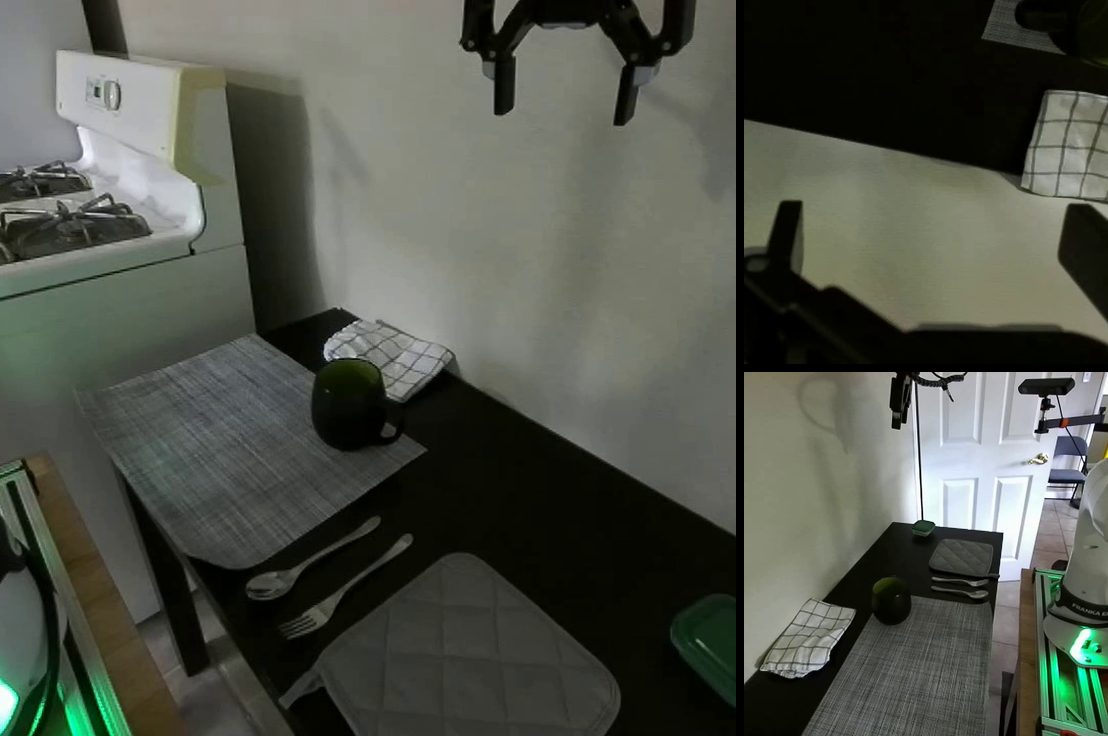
Compute the norm of the vector from pixel x=744, y=245 to pixel x=814, y=55.
A: 0.06 m B: 0.13 m C: 0.03 m D: 0.26 m
Answer: D
Assess if pixel x=1008, y=312 is at a larger distance from the camera than pixel x=938, y=4.
A: No B: Yes
Answer: A
How far back from the lens is pixel x=861, y=218?
A: 0.25 m B: 1.06 m C: 2.19 m D: 0.51 m
Answer: D
closest to cam between pixel x=744, y=245 and pixel x=814, y=55?
A: pixel x=814, y=55 B: pixel x=744, y=245
Answer: B
Roughly how far is pixel x=1008, y=312 from pixel x=946, y=160 in the actual scene?
A: 0.03 m B: 0.12 m C: 0.06 m D: 0.27 m
Answer: D
